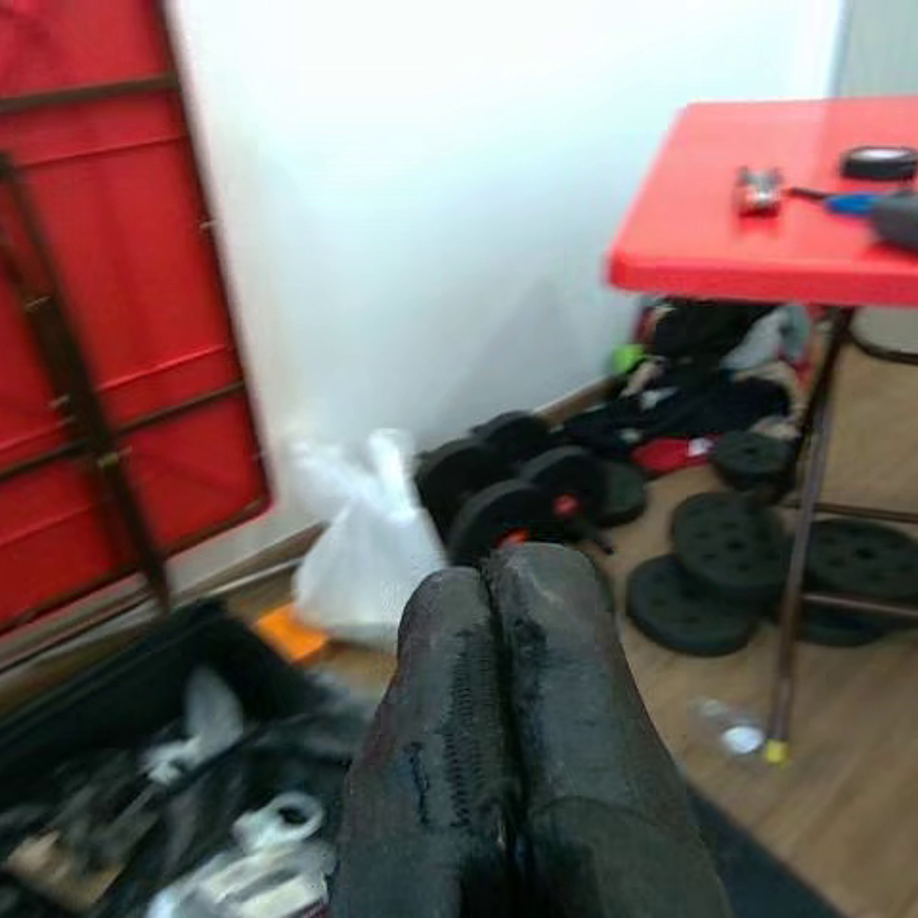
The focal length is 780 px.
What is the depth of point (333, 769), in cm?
83.5
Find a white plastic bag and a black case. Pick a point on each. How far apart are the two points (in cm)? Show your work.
White plastic bag: pixel (358, 574), depth ≈ 121.6 cm
Black case: pixel (125, 697), depth ≈ 87.6 cm
Difference across the image ≈ 24.1 cm
Depth difference = 121.6 − 87.6 = 34.0 cm
Distance = √(difference across the image² + depth difference²) = √(24.1² + 34.0²) = 41.7 cm
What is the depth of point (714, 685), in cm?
113.7
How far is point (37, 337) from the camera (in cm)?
90.8
